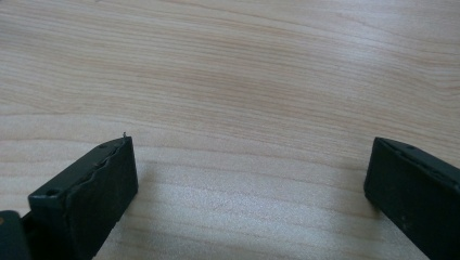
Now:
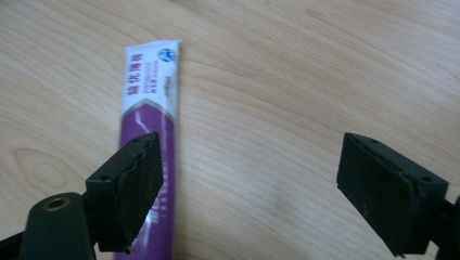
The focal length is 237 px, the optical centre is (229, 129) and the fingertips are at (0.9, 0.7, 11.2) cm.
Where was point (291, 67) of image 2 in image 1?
[141, 77]
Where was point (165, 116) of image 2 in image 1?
out of view
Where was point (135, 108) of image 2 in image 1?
out of view
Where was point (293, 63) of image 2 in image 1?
[143, 70]
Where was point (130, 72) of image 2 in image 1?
out of view
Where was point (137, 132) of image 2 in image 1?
out of view
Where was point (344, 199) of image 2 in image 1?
out of view
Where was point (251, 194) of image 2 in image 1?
out of view
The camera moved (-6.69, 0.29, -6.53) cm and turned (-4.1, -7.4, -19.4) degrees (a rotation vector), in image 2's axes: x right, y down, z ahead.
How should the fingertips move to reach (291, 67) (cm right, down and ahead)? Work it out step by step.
In image 1: (141, 77)
Lens distortion: small
Without the rotation = (141, 77) rotated by (4.1, 7.4, 19.4) degrees = (197, 40)
Disparity in x = 197 - 291 = -94 px
Pixels from centre = 197 - 229 = -32 px
Depth = (focal length * move right - pixels from centre * move ahead) / disparity = (237 * (-6.69) - (-32) * (-6.53)) / (-94) = (-1585.53 - 208.96) / (-94) = -1794.49 / (-94) = 19.1 cm
Right of the camera = (x - centre x) * depth / focal length = (291 - 229) * 19.1 / 237 = 5.0 cm
Down from the camera = (y - centre y) * depth / focal length = (67 - 129) * 19.1 / 237 = -5.0 cm
From the fingertips = (right, down, depth) - fingertips = (5.0, -5.0, 19.1) - (0.9, 0.7, 11.2) = (4.1, -5.7, 7.9) cm
Between the fingers? no
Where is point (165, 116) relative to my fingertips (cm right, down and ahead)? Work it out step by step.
In image 1: out of view, so can't triangulate
Depth by eye ≈ 15.3 cm
Right of the camera = (x - centre x) * depth / focal length = (165 - 229) * 15.3 / 237 = -4.1 cm
Down from the camera = (y - centre y) * depth / focal length = (116 - 129) * 15.3 / 237 = -0.8 cm
From the fingertips = (right, down, depth) - fingertips = (-4.1, -0.8, 15.3) - (0.9, 0.7, 11.2) = (-5.0, -1.5, 4.1) cm
Between the fingers? no
